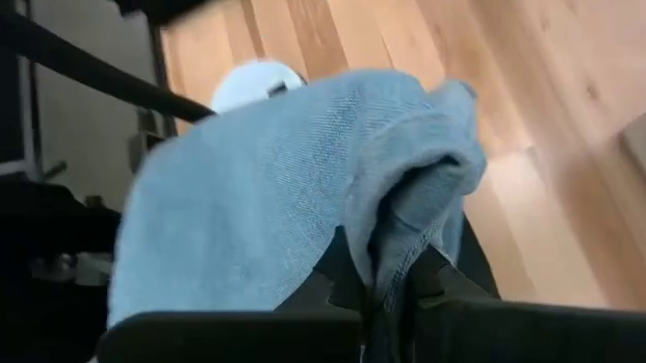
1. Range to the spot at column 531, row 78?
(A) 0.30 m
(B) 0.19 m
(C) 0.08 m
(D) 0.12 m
A
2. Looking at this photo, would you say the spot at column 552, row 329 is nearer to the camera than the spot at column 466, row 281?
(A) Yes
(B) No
A
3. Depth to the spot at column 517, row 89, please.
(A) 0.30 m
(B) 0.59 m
A
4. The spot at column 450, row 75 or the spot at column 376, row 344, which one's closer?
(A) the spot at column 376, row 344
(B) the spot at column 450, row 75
A
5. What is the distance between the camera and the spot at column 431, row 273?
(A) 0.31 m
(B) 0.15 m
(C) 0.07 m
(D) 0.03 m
C
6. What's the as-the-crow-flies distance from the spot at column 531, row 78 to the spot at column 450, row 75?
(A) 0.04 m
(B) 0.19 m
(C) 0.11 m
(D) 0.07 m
D
